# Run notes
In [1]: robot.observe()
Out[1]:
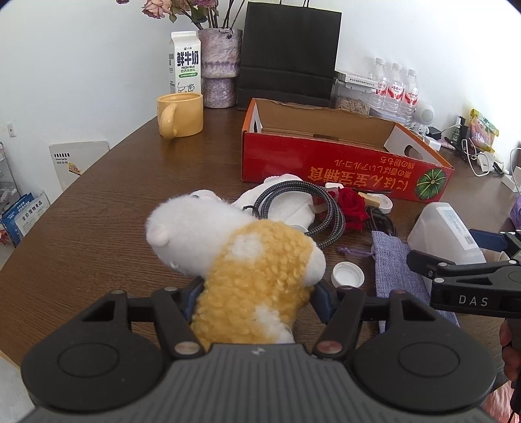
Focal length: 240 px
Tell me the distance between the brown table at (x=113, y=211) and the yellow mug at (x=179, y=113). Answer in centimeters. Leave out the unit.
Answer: 24.4
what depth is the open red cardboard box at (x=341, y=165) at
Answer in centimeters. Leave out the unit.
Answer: 29.8
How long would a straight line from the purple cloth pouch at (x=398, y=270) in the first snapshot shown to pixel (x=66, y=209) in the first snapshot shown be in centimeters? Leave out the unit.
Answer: 40.1
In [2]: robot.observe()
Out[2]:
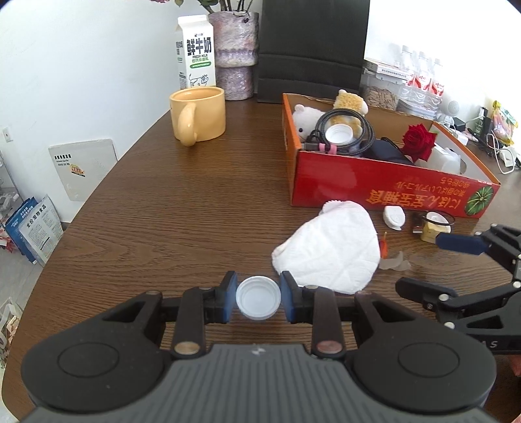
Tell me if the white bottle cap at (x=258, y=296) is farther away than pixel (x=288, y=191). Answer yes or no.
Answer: No
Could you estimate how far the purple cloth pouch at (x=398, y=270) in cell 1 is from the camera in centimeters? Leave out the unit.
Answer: 20.1
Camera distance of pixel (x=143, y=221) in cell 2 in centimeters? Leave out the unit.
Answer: 25.0
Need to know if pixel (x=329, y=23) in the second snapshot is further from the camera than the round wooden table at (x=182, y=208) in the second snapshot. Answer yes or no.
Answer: Yes
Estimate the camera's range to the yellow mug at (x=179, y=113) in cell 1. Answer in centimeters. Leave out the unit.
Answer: 41.4
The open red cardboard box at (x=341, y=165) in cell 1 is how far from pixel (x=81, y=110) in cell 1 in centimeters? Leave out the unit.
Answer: 102.8
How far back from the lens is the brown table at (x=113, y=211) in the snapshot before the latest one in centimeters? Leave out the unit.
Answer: 25.9
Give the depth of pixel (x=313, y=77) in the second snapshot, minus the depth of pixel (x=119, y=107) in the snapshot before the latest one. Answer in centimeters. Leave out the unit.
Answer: -22.9
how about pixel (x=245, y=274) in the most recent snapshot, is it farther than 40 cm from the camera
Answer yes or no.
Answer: No
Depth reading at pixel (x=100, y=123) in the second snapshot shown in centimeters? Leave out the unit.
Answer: 72.8
